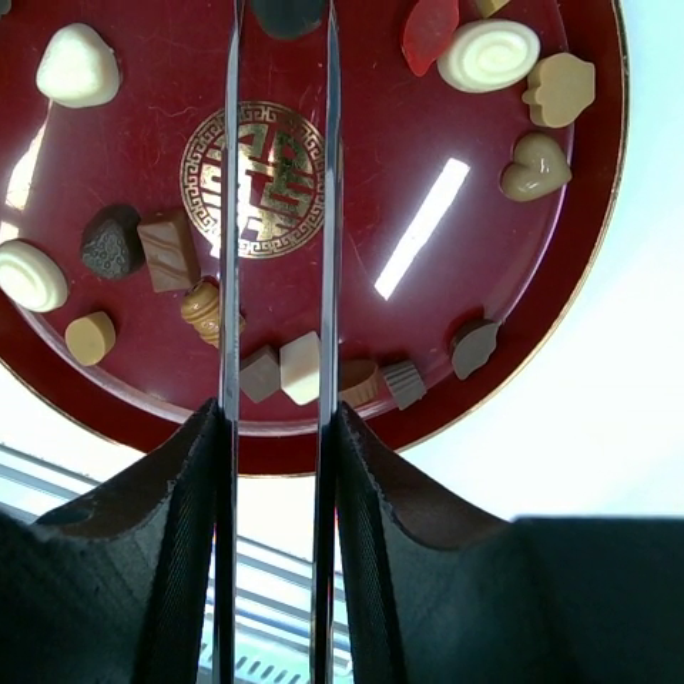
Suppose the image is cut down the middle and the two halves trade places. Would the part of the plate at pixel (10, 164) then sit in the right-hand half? yes
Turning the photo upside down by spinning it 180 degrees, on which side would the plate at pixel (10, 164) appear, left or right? right
